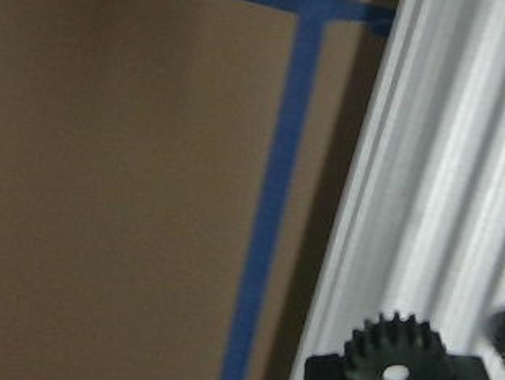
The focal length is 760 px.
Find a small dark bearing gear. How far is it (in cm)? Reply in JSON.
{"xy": [395, 359], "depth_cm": 14.6}
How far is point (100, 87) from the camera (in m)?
0.27
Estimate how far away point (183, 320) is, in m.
0.29
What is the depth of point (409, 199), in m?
0.27
